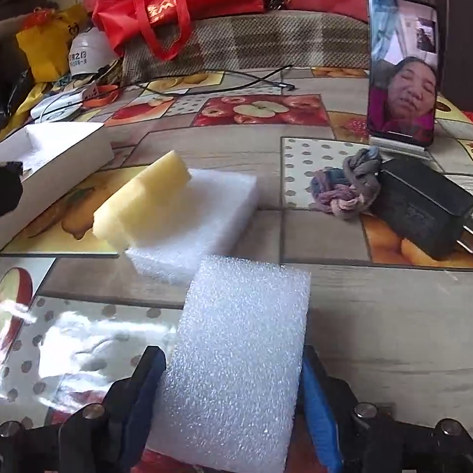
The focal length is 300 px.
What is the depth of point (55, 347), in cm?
15.1
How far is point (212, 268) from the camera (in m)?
0.135
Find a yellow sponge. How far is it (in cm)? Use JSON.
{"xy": [139, 206], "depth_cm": 15.4}
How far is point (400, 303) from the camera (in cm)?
14.5
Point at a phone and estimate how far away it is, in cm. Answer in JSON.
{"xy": [403, 73], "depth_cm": 20.9}
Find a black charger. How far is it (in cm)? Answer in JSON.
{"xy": [422, 206], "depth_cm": 15.2}
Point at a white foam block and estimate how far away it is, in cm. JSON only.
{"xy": [237, 363], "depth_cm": 10.9}
